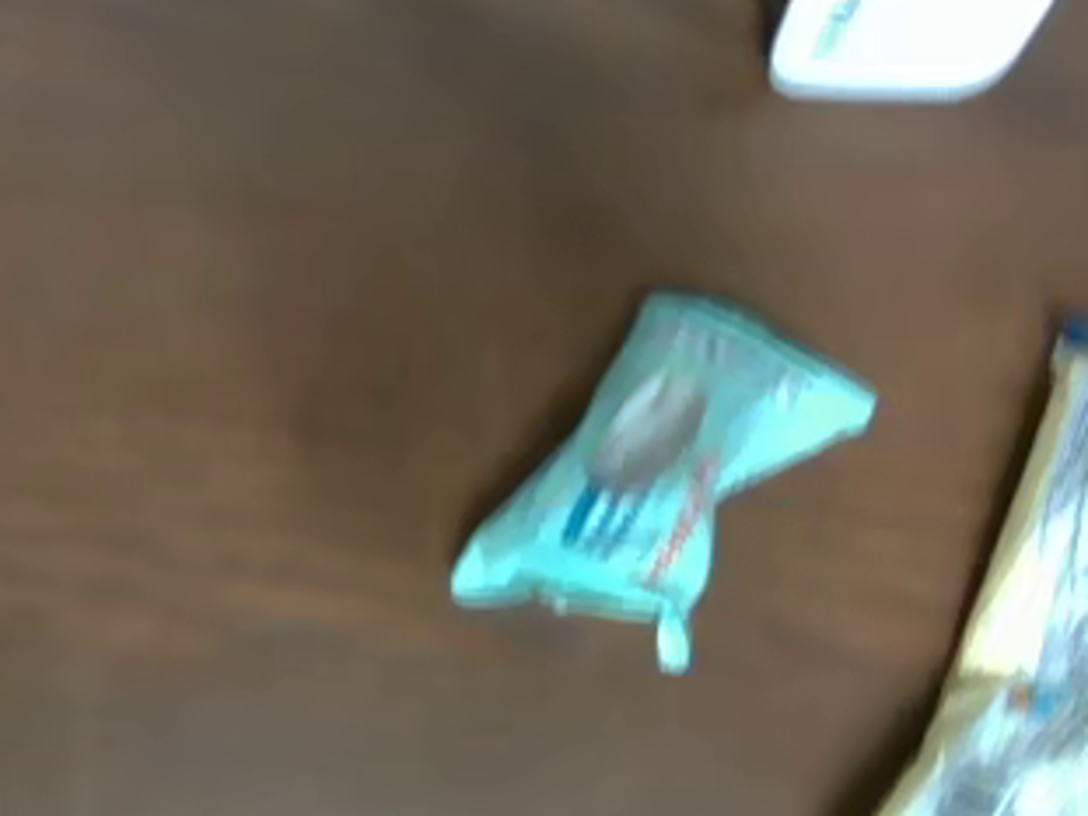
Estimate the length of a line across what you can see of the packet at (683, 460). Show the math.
True size ≈ 10.3 cm
Edge pixels: (574, 610), (775, 336)
Size in the image = √((775 - 574)² + (610 - 336)²) = 340 px
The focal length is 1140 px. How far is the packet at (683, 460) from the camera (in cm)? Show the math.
Depth = focal length · true size / size in the image = 1140 · 10.3 / 340 = 34.5 cm
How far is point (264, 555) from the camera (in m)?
0.351
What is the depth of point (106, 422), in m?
0.352
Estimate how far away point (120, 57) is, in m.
0.372
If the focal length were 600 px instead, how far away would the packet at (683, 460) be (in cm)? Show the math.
Depth = focal length · true size / size in the image = 600 · 10.3 / 340 = 18.2 cm
